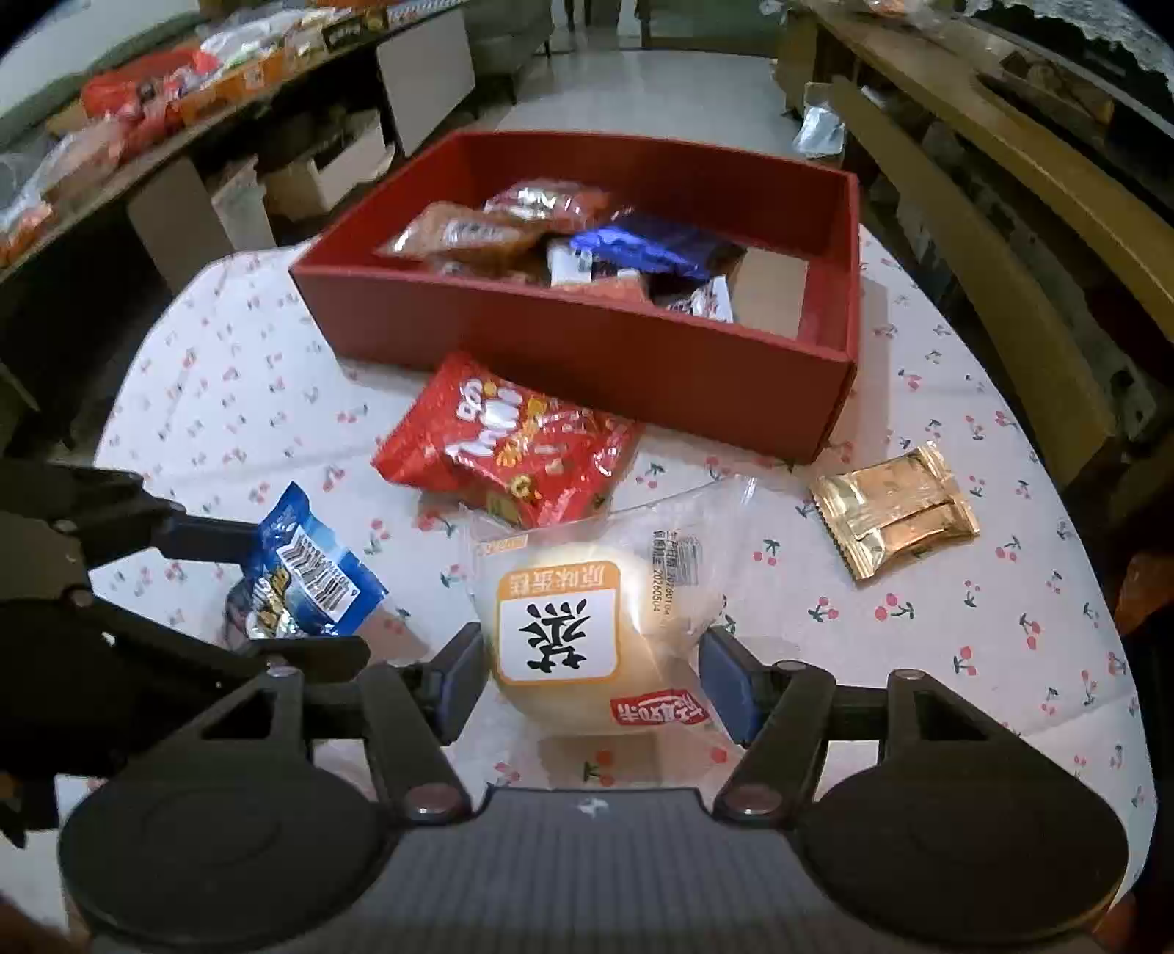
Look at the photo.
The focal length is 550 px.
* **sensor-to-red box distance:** 214mm
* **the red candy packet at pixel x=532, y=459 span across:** 60mm
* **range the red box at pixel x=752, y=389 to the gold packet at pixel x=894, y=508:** 84mm
